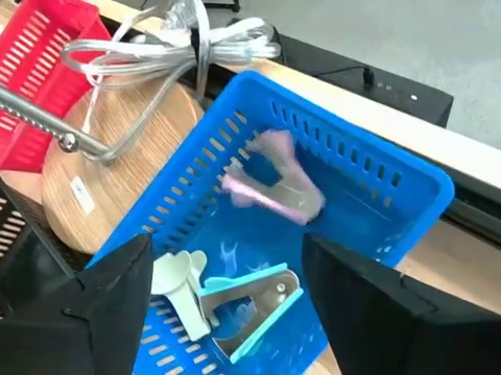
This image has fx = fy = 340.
1. Is the gripper to the left of the blue basket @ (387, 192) in the image?
Yes
2. How far forward until the jaws are level with the blue basket?
The blue basket lies ahead of the gripper tips, along the gripper axis, by 2.0 inches.
3. How far to go forward till I'm level with the small pink stapler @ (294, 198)?
Measured along the approach axis, the fingertips are short of the small pink stapler by 2.9 inches.
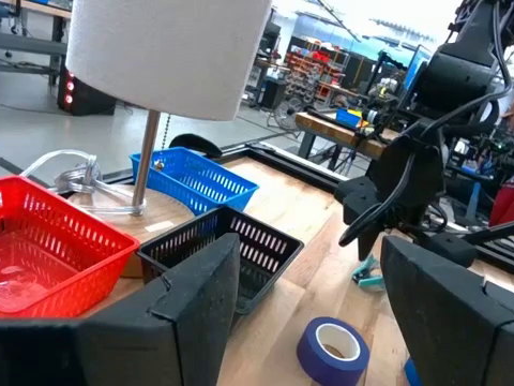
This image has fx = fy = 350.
4. Is the gripper to the left of the blue basket @ (220, 186) in the image?
No
5. How far forward until the jaws are level with the blue tape roll @ (334, 369)?
The blue tape roll @ (334, 369) lies ahead of the gripper tips, along the gripper axis, by 5.2 inches.
6. How far to go forward till I'm level with the blue basket @ (220, 186)?
Measured along the approach axis, the fingertips are short of the blue basket @ (220, 186) by 16.3 inches.
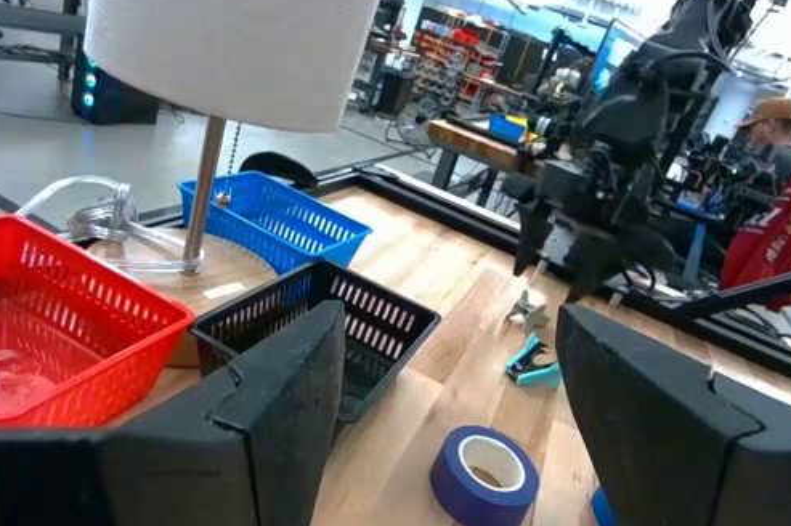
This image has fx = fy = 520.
7. Is the gripper to the left of the blue tape roll @ (486, 504) in the image?
Yes
8. How far forward until the jaws are level with the blue tape roll @ (486, 504)?
The blue tape roll @ (486, 504) lies ahead of the gripper tips, along the gripper axis, by 5.2 inches.
